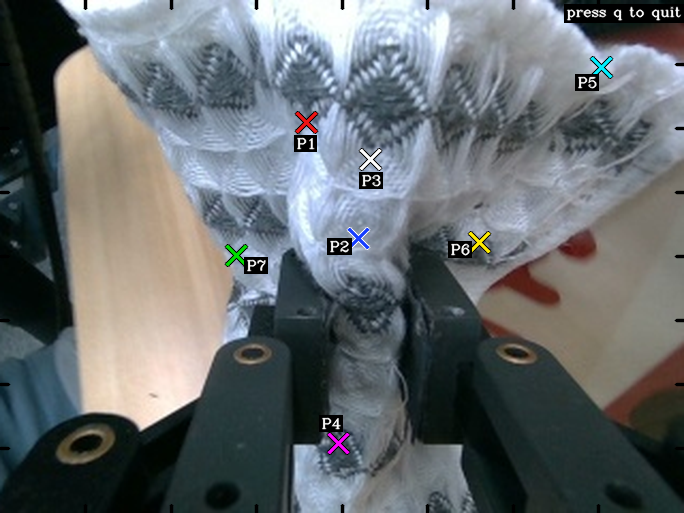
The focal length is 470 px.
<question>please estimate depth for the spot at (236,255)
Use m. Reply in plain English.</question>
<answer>Maybe 0.098 metres.</answer>
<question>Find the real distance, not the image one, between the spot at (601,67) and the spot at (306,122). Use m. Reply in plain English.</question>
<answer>~0.047 metres</answer>
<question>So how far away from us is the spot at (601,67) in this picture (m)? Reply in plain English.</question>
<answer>Its depth is about 0.074 metres.</answer>
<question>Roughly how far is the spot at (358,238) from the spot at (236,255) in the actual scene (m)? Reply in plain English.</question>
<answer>About 0.032 metres apart.</answer>
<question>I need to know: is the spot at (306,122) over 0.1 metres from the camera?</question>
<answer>no</answer>
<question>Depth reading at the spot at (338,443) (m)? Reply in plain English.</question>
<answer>I'd estimate 0.090 metres.</answer>
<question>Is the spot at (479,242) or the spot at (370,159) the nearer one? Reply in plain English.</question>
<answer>The nearer one is the spot at (370,159).</answer>
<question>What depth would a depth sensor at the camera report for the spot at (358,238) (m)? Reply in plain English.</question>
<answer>0.078 metres or so.</answer>
